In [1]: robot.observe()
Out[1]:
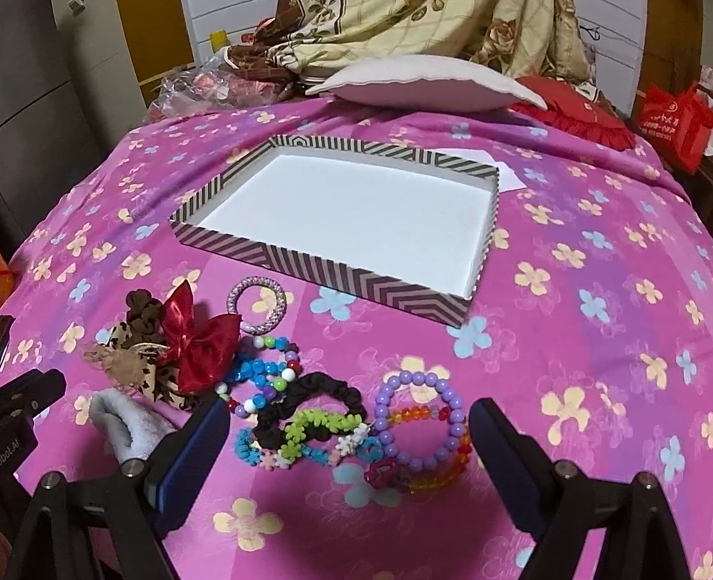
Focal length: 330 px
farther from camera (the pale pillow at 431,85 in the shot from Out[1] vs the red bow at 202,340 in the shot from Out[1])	the pale pillow
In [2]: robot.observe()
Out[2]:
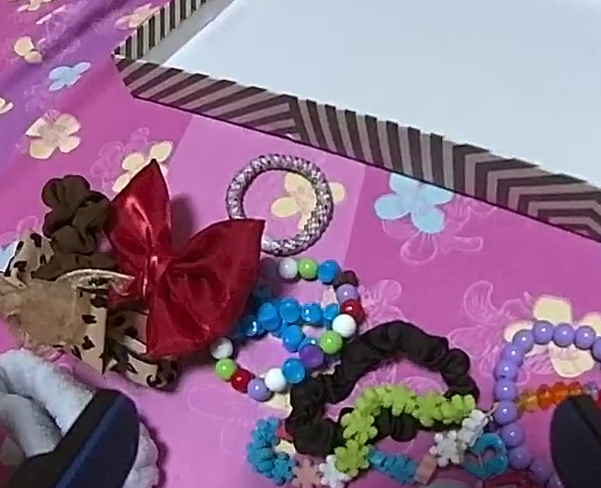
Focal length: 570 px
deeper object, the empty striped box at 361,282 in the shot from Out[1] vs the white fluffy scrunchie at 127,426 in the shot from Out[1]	the empty striped box
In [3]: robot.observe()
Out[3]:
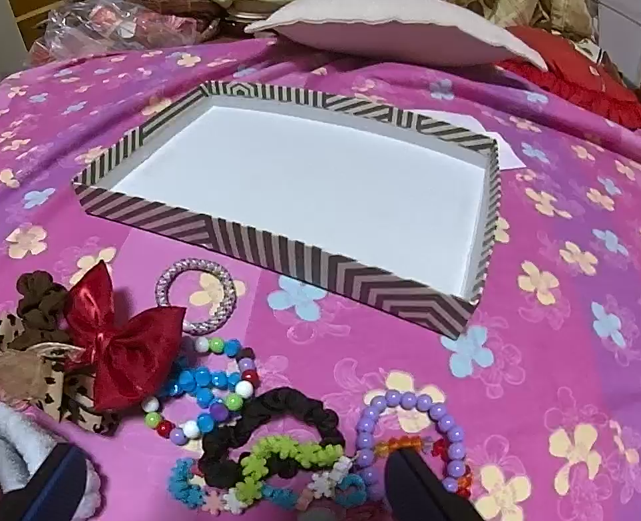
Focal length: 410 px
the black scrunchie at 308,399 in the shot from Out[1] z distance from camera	220 mm
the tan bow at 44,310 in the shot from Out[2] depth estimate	220 mm
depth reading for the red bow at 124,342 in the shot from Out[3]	198 mm
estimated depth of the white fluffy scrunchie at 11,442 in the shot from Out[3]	143 mm
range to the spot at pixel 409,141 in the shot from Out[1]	491 mm
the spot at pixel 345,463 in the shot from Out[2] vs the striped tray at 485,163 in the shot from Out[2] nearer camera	the spot at pixel 345,463 in the shot from Out[2]
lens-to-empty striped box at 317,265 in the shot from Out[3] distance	256 mm
